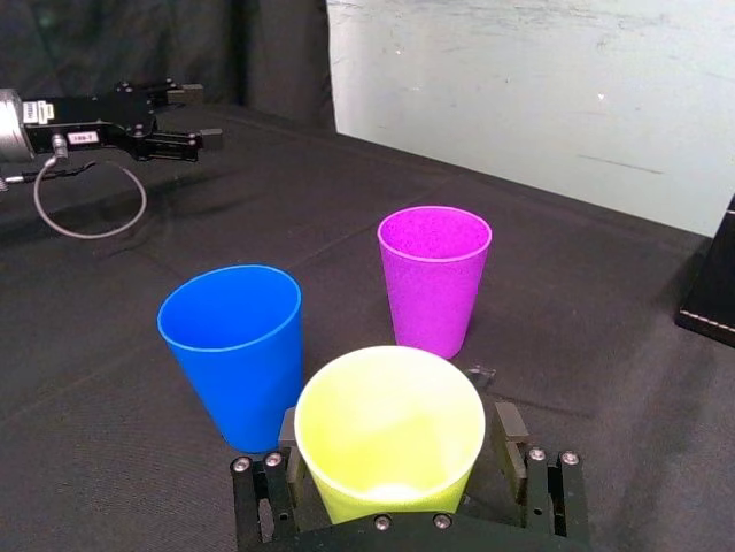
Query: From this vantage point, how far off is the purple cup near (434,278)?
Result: Roughly 23.6 cm.
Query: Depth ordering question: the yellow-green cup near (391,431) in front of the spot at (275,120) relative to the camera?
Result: Yes.
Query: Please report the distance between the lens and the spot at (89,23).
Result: Roughly 68.6 cm.
